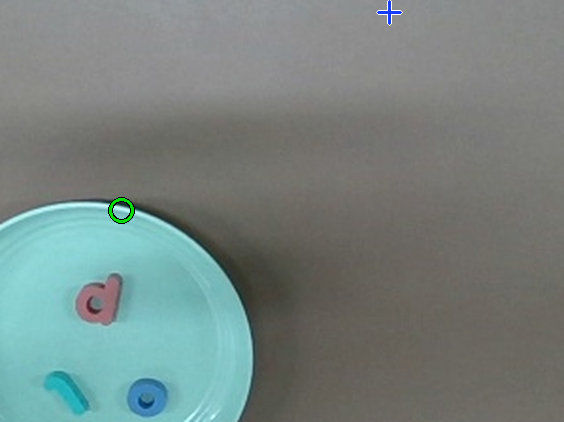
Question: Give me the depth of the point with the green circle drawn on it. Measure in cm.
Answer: Roughly 42.2 cm.

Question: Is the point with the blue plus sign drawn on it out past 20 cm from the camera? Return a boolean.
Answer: True

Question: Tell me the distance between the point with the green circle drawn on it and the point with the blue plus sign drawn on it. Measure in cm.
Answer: Roughly 19.4 cm.

